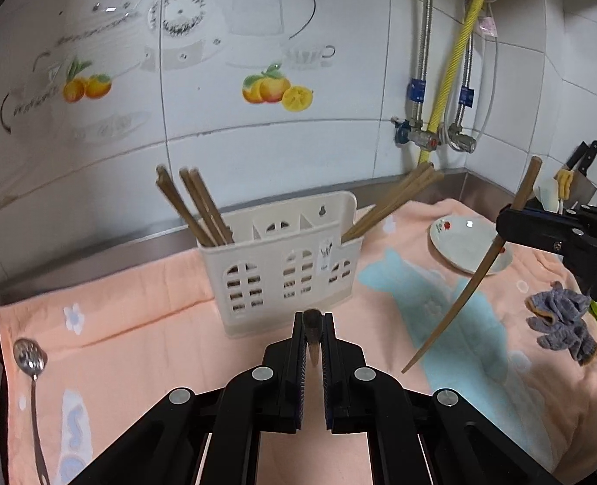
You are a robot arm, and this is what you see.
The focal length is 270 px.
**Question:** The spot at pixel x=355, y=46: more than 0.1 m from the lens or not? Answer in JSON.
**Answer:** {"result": true}

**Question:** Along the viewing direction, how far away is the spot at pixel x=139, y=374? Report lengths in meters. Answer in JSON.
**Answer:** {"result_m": 0.262}

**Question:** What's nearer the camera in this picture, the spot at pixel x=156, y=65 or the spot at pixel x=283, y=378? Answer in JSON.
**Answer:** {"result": "spot at pixel x=283, y=378"}

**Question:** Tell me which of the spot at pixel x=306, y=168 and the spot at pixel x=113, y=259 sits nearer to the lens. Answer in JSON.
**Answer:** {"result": "spot at pixel x=113, y=259"}

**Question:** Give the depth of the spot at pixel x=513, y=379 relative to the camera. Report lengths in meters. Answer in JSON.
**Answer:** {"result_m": 0.238}

